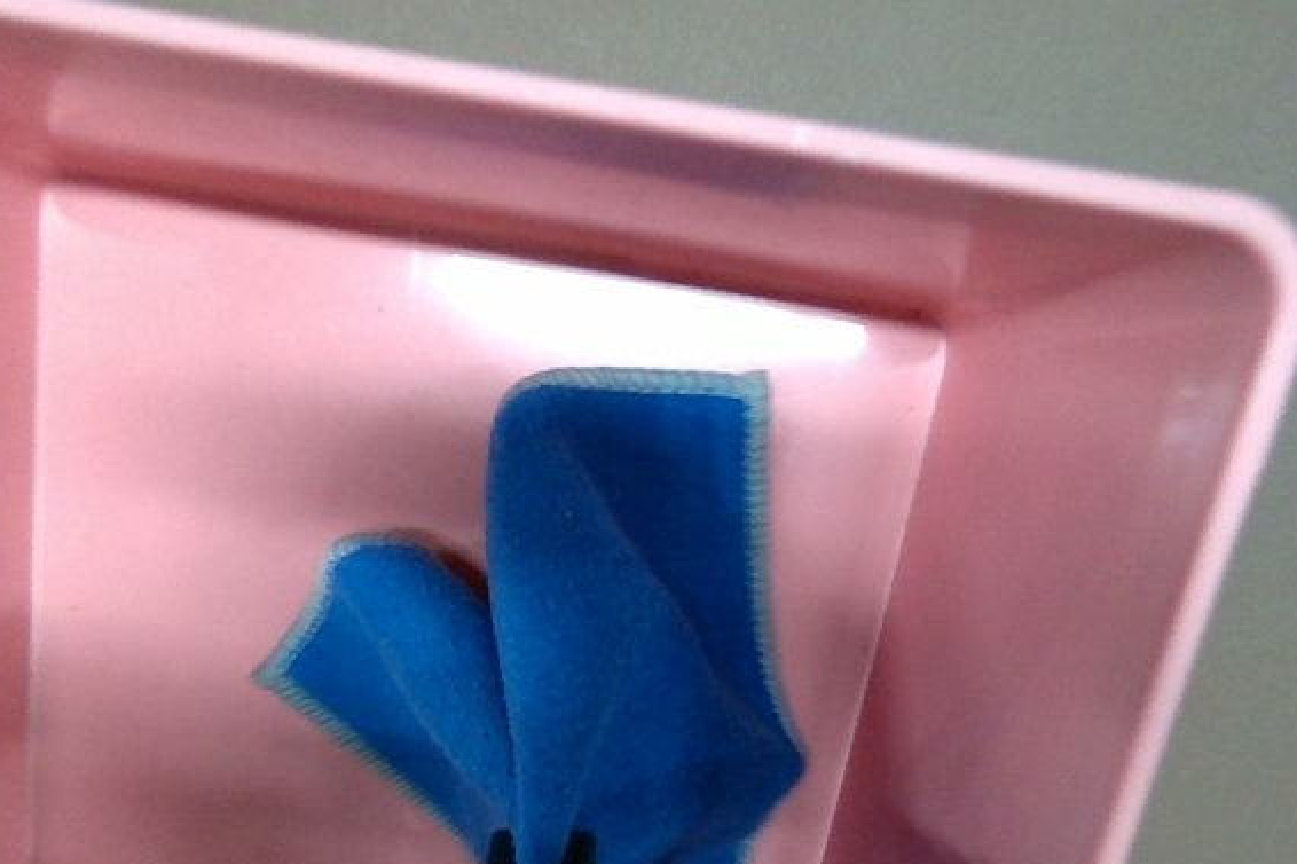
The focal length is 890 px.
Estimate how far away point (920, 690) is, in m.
0.205
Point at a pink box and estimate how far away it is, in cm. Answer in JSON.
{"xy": [214, 292], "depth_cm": 21.5}
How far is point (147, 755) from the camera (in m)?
0.243
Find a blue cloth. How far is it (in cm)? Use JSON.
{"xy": [606, 700], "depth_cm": 17.4}
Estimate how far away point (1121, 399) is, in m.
0.142
